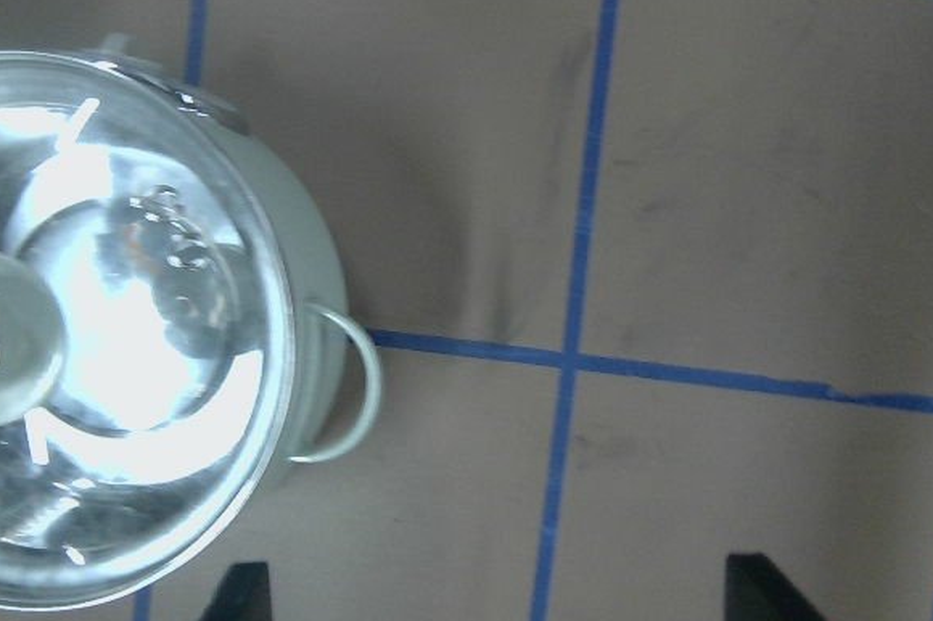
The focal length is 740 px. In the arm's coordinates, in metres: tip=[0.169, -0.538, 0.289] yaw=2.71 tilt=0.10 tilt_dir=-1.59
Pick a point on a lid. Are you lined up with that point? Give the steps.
Lid: at (129, 444)
Going straight down, the gripper lands at: (477, 395)
Error right in the image ≈ -0.182 m
Error up in the image ≈ -0.014 m
Image right, in the arm's axes = (cos(yaw), sin(yaw)) = (cos(2.71), sin(2.71)) = (-0.908, 0.418)
Image up, in the arm's axes = (-sin(yaw), cos(yaw)) = (-0.418, -0.908)
Move = error right × image right + error up × image up = -0.182 × (-0.908, 0.418) + (-0.014) × (-0.418, -0.908) = (0.171, -0.063) m
Target = tip + move = (0.169, -0.538) + (0.171, -0.063) = (0.340, -0.601) m
Distance to move = √(0.171² + (-0.063)²) = 0.182 m
Lined up (within 0.02 m)? 0.182 ≥ 0.02, so no
